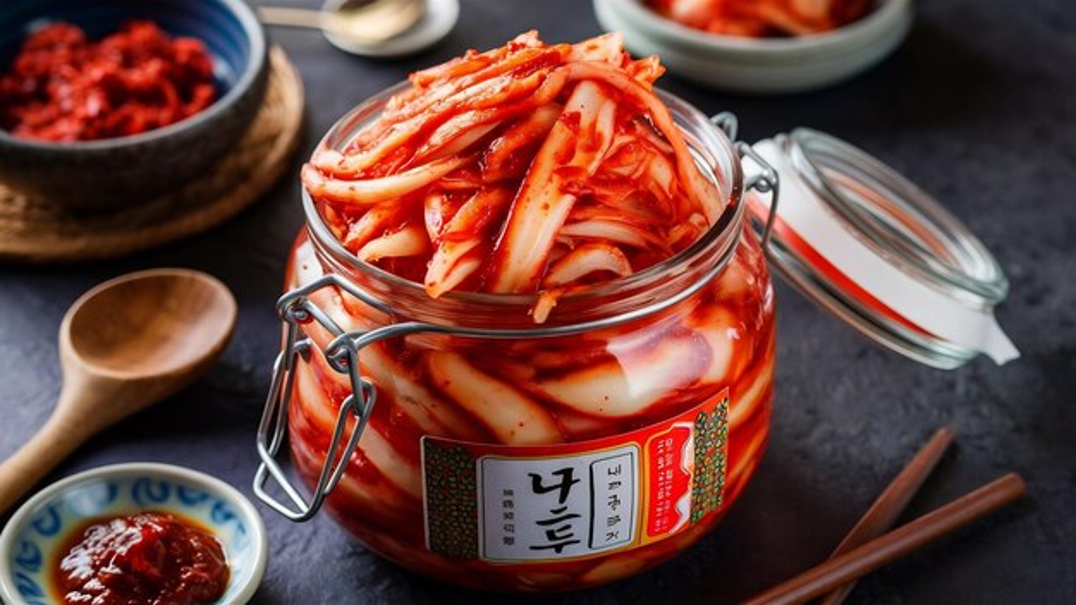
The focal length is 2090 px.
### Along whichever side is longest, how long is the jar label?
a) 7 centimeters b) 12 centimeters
a

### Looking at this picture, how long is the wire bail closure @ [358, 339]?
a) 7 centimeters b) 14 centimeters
b

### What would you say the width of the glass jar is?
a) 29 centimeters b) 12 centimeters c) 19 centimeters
b

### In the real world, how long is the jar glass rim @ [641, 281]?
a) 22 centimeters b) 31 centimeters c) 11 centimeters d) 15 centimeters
c

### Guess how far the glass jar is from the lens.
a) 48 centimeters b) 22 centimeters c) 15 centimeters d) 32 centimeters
a

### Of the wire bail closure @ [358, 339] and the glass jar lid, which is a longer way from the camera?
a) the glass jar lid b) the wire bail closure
a

